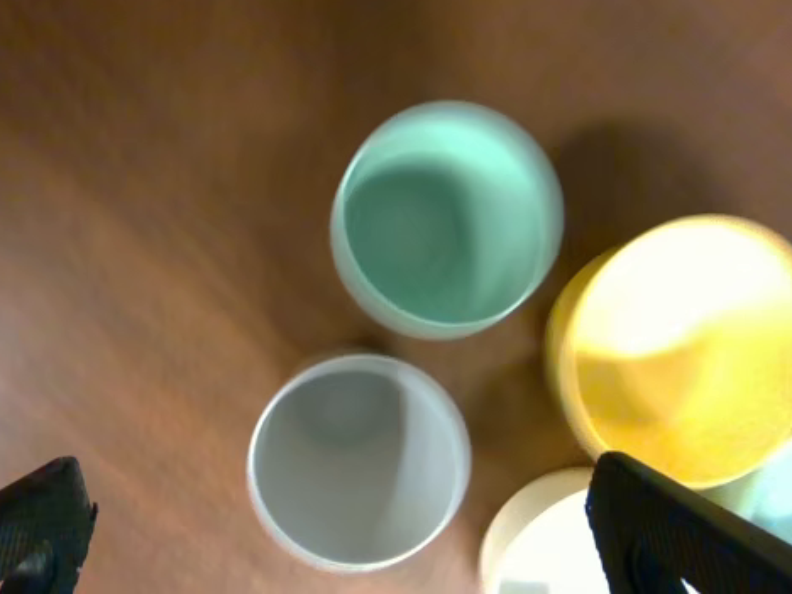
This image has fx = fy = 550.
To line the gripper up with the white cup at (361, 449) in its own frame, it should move 8 millimeters to the right and 124 millimeters down.
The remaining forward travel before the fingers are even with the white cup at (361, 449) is 145 millimeters.
